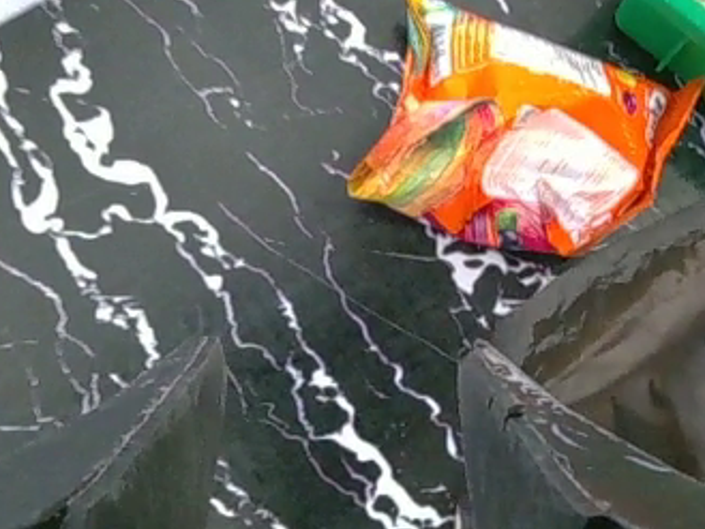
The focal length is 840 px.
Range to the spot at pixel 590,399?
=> The camera is 0.16 metres from the spot at pixel 590,399.
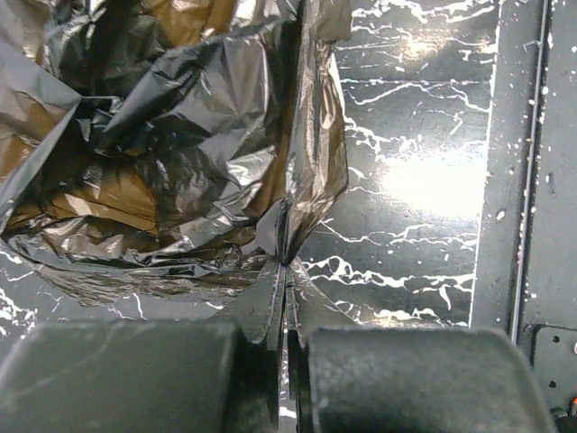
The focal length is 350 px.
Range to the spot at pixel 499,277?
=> The camera is 0.34 metres from the spot at pixel 499,277.
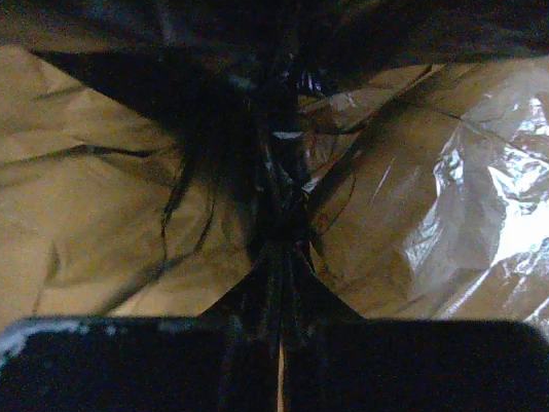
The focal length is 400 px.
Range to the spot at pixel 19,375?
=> The camera is 0.03 metres from the spot at pixel 19,375.
